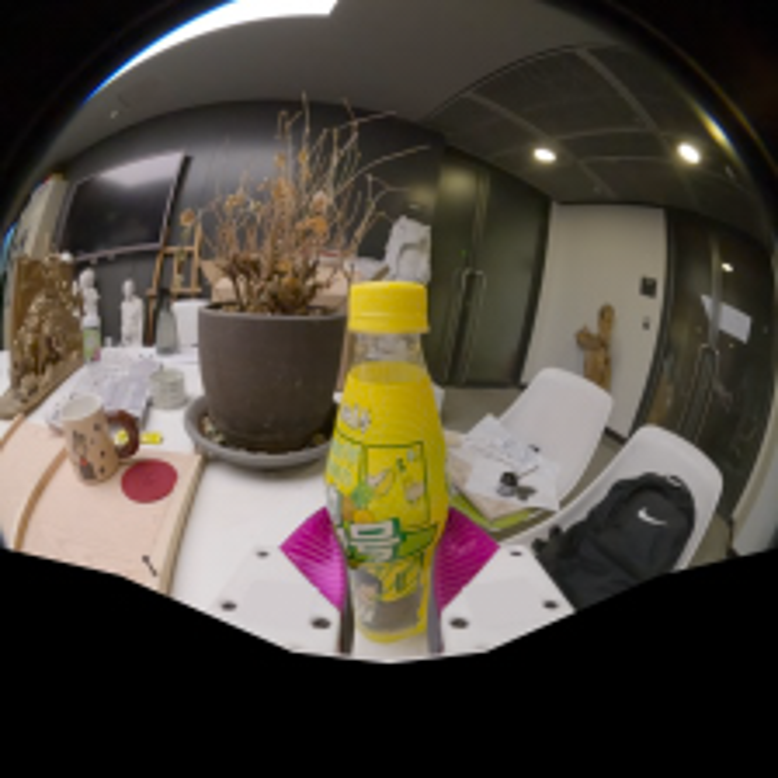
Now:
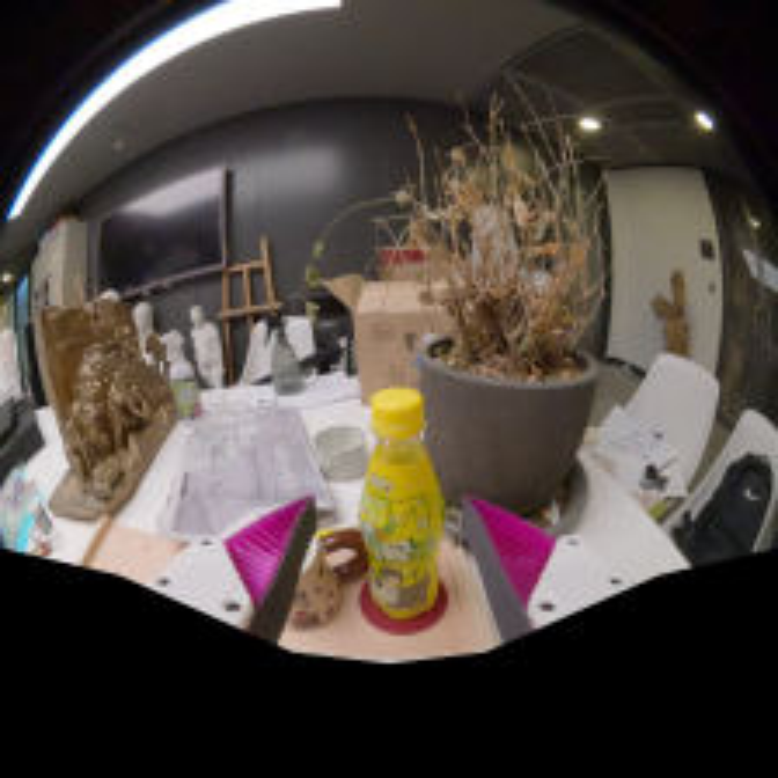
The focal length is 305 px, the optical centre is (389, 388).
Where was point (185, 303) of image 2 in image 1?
[122, 276]
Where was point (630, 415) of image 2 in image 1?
[504, 425]
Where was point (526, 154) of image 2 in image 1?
[471, 180]
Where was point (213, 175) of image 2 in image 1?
[175, 158]
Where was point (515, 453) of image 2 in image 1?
[231, 372]
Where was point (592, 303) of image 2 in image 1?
[510, 330]
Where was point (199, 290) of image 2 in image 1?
[136, 265]
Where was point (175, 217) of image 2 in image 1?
[133, 192]
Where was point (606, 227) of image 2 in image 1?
[540, 259]
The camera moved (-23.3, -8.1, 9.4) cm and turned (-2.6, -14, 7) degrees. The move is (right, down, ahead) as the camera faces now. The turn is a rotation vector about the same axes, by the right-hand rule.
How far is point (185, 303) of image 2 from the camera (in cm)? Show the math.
In image 1: (122, 276)
Lens distortion: too large to triangulate
Estimated depth: about 203.3 cm
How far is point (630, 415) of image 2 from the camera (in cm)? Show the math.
In image 1: (504, 425)
Lens distortion: too large to triangulate
Estimated depth: about 97.2 cm
